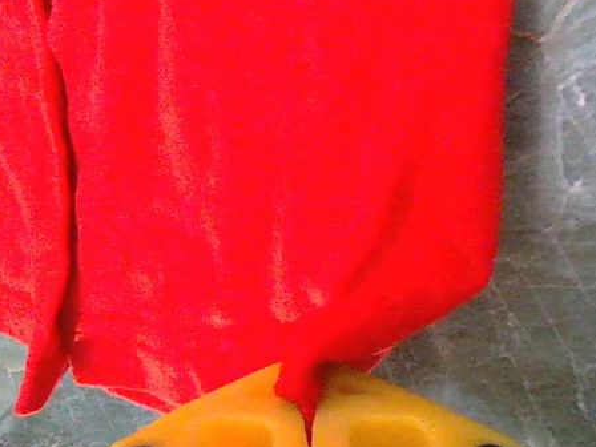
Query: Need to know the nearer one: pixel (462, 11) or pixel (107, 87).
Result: pixel (462, 11)
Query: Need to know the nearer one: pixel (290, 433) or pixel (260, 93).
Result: pixel (290, 433)
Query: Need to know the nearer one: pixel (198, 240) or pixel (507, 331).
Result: pixel (507, 331)
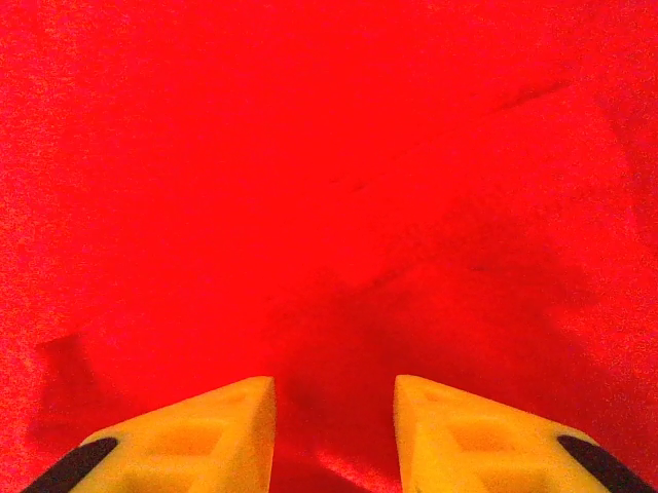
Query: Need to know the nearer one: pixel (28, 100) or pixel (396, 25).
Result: pixel (396, 25)
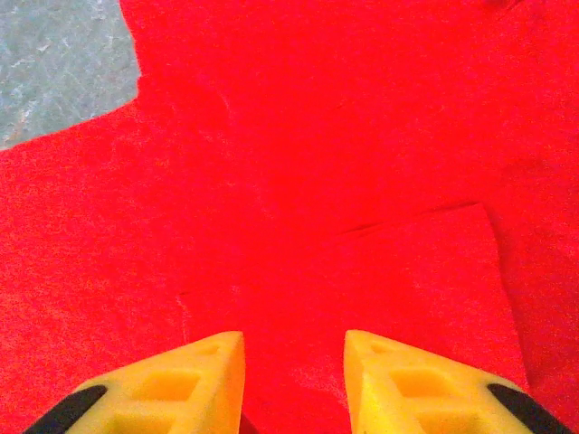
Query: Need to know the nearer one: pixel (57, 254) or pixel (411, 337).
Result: pixel (411, 337)
